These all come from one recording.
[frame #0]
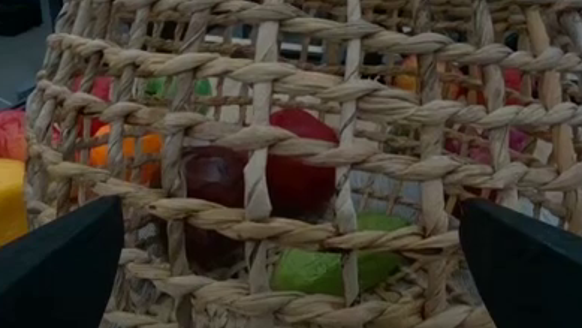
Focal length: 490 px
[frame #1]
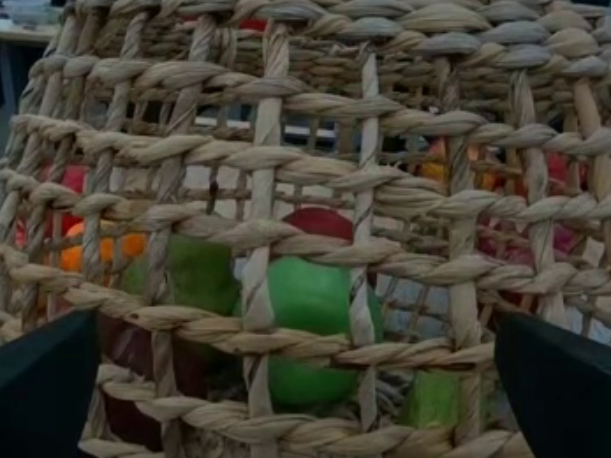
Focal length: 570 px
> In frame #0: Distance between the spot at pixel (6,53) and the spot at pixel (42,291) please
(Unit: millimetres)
About 4163 millimeters.
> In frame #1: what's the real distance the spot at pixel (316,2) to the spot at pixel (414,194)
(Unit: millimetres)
About 54 millimeters.
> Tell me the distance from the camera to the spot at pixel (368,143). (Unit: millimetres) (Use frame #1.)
About 119 millimeters.
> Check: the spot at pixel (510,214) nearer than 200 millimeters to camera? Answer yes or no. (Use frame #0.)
Yes
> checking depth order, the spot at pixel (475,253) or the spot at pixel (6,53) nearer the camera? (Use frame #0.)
The spot at pixel (475,253).
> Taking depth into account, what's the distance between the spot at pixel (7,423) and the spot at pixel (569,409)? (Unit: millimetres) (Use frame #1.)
It comes to 82 millimeters.
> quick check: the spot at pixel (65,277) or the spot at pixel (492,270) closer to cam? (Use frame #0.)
The nearer one is the spot at pixel (65,277).
